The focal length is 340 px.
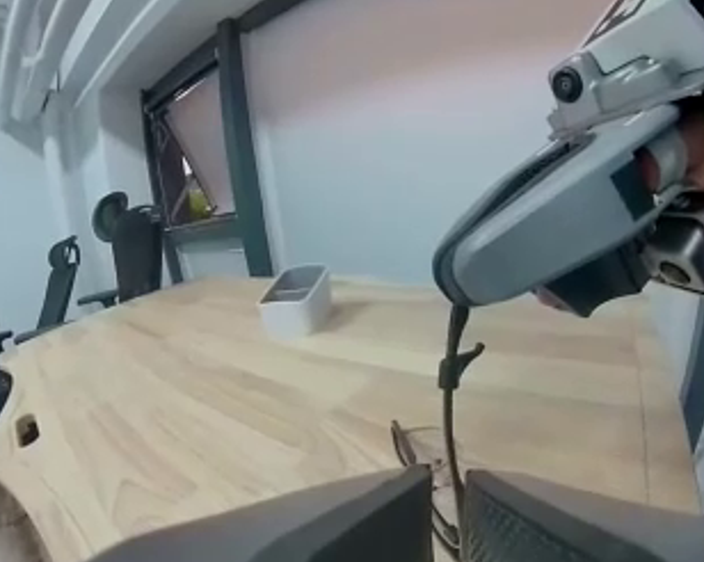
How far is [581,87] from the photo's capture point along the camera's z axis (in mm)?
128

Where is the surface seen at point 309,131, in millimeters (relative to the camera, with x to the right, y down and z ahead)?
(-186, -602, 1376)

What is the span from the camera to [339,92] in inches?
48.80

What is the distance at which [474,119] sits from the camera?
3.139ft

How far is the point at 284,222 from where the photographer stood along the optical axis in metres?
1.605

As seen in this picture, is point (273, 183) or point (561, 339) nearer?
point (561, 339)

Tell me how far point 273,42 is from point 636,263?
1.691 metres

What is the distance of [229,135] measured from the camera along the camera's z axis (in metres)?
1.537

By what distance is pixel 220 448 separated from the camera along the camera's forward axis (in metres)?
0.320

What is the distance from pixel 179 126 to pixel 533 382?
7.885ft

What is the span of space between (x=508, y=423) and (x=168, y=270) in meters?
2.483

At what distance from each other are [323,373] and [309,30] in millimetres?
1386

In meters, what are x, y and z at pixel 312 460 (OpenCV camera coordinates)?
(-0.040, 0.154, 0.282)

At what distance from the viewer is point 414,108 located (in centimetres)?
107.0

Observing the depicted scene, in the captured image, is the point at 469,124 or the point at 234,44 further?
the point at 234,44

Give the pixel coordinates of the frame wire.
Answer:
(442,508)

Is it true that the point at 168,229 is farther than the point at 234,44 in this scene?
Yes

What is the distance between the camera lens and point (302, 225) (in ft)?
5.046
